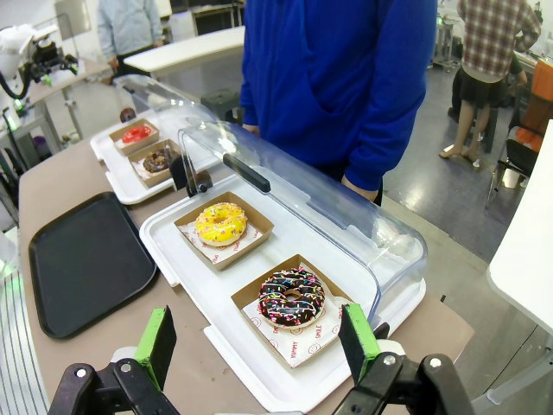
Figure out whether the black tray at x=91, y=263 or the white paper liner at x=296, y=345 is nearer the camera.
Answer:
the white paper liner
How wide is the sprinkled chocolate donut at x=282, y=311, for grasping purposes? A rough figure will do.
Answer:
roughly 9 centimetres
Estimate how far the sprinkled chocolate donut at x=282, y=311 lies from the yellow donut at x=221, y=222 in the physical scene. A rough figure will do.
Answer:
roughly 21 centimetres
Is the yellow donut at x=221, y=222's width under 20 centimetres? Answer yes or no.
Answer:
yes
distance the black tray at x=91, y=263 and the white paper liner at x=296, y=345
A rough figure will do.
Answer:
roughly 43 centimetres
